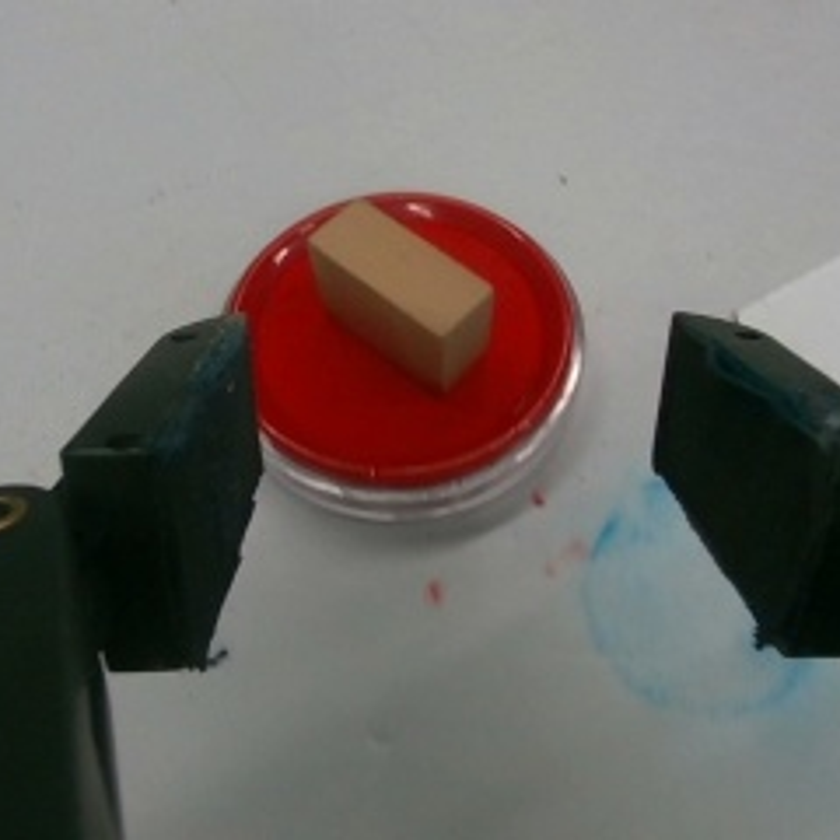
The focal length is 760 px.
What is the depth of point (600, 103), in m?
0.216
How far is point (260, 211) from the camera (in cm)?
20.1
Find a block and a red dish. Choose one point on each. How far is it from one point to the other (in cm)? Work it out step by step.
Block: at (400, 313), depth ~ 14.0 cm
Red dish: at (411, 358), depth ~ 15.1 cm
Offset in the image plane ~ 0.8 cm
Depth offset = 15.1 - 14.0 = 1.1 cm
Straight-line distance = sqrt(offset in the image plane**2 + depth offset**2) = sqrt(0.8**2 + 1.1**2) = 1.4 cm
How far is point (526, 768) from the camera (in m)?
0.137
